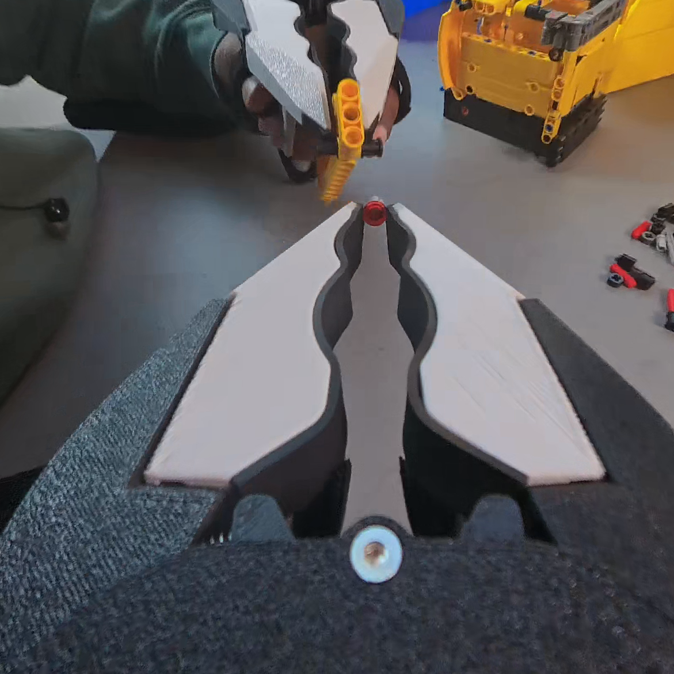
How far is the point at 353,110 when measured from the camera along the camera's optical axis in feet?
0.472

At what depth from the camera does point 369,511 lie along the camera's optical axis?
0.200 meters

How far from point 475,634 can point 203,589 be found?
2.8 cm

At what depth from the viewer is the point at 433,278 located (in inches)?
3.91

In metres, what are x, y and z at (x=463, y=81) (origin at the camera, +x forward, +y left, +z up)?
(0.300, -0.091, 0.184)

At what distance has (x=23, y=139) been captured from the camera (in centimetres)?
26.8

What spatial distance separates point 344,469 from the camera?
0.685 feet

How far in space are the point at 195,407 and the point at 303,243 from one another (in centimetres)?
4.9

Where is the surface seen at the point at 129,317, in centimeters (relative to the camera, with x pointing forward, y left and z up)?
(27.2, 11.4, 1.4)

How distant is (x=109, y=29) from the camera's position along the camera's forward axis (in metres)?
0.310

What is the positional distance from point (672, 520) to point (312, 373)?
5.4 cm

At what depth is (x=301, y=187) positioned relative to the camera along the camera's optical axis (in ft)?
1.044

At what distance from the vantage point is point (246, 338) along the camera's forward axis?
89 millimetres

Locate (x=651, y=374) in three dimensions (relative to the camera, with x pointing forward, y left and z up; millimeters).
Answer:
(212, -149, -17)

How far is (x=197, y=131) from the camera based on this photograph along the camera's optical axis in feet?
1.190

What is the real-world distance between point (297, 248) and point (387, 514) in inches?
5.11
